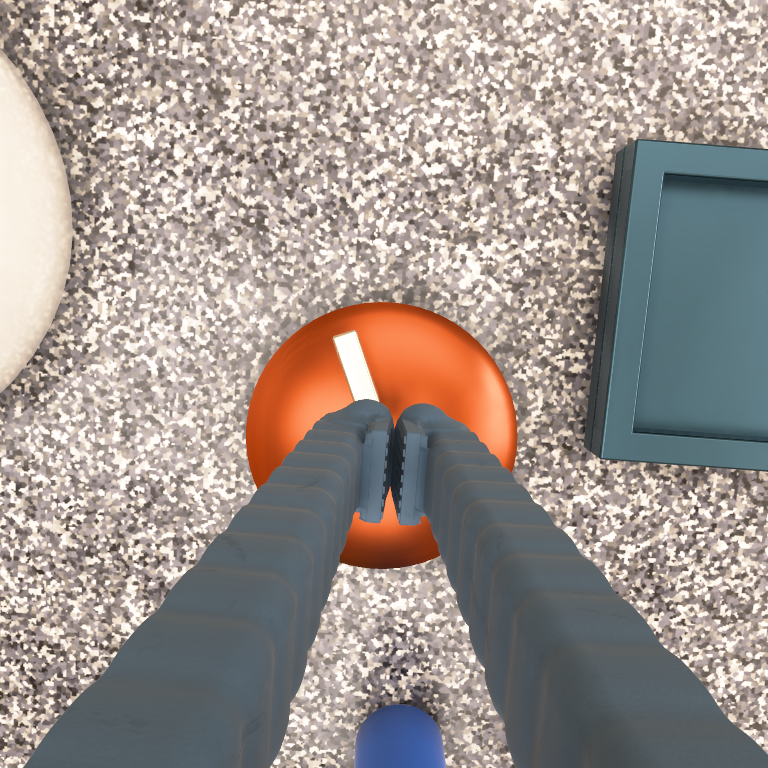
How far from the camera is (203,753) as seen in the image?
0.081 m

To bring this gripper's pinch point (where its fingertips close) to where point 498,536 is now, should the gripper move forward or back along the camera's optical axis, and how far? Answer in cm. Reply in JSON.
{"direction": "back", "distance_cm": 14.0}

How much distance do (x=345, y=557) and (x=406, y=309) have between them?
170 mm

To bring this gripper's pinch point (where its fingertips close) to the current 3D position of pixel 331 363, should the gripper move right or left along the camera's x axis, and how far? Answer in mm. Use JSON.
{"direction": "left", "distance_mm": 37}

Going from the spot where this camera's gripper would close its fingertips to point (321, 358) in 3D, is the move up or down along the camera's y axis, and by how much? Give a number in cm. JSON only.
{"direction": "up", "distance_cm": 4.9}

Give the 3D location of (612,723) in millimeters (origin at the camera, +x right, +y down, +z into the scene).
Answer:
(31, 46, 93)

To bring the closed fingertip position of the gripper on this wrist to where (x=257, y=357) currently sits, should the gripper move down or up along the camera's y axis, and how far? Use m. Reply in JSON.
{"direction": "up", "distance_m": 0.051}

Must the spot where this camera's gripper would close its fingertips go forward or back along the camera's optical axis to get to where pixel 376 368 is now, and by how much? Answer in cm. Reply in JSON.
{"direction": "forward", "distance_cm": 13.3}

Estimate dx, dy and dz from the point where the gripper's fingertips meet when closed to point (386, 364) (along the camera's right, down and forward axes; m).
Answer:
(-0.002, -0.045, 0.133)

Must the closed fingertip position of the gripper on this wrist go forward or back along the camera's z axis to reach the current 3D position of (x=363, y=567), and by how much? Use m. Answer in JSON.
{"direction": "forward", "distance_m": 0.162}

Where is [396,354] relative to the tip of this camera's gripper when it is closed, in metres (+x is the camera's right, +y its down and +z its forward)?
(0.004, -0.052, 0.134)

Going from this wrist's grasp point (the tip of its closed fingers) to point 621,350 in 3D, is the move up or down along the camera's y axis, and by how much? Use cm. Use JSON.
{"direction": "up", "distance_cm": 5.4}

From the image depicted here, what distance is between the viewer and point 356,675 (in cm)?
49.7

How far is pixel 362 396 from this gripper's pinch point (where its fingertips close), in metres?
0.127

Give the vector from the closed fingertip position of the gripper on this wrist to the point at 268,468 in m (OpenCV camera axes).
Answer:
(-0.079, 0.023, 0.147)

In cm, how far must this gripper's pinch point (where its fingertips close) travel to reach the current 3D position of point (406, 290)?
18.8

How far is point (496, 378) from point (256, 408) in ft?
0.517

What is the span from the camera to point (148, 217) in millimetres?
456

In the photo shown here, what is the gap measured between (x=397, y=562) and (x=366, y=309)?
17.0 cm

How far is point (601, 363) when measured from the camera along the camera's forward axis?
17.64 inches
